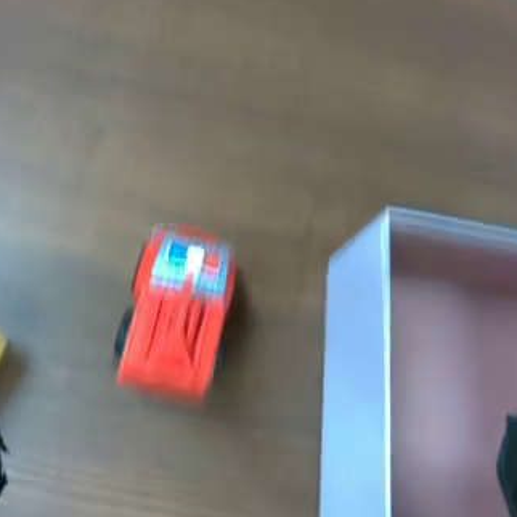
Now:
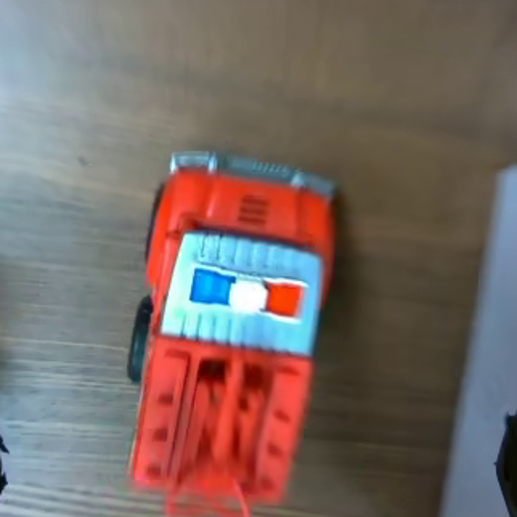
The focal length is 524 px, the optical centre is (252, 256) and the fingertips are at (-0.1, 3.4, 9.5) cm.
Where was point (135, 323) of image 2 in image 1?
[120, 325]
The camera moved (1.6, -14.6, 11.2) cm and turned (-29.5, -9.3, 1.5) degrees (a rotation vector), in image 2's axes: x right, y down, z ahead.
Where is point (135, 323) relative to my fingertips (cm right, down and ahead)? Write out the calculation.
Same point in image 1: (120, 325)
Lens distortion: small
With the camera's turn undone = (120, 325) rotated by (29.5, 9.3, -1.5) degrees = (202, 48)
Shift in y = 48 - 323 = -275 px
Pixels from centre = 48 - 256 = -208 px
Depth = (focal length × move down - pixels from centre × move ahead) / shift = (524 × (-14.6) - (-208) × 11.2) / (-275) = (-7650.4 - (-2329.6)) / (-275) = -5320.8 / (-275) = 19.3 cm
Right of the camera = (x - centre x) × depth / focal length = (135 - 252) × 19.3 / 524 = -4.3 cm
Down from the camera = (y - centre y) × depth / focal length = (323 - 256) × 19.3 / 524 = 2.5 cm
Offset = (right, down, depth) - fingertips = (-4.3, 2.5, 19.3) - (-0.1, 3.4, 9.5) = (-4.2, -0.9, 9.8) cm
Would the fingertips close on that exact spot? no
